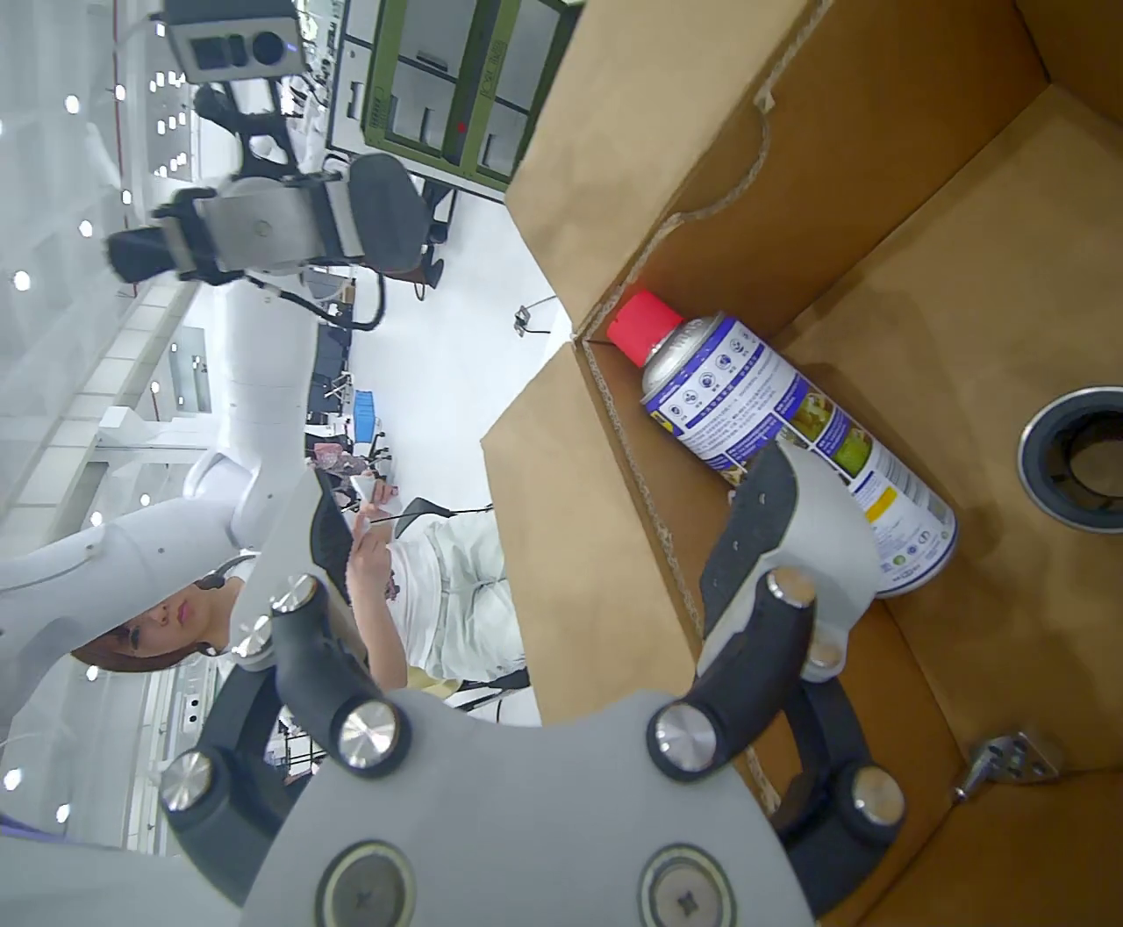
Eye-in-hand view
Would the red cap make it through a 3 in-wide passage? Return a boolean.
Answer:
true
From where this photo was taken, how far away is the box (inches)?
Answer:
8.3 in
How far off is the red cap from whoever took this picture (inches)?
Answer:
8.5 in
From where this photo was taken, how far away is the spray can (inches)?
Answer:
7.6 in
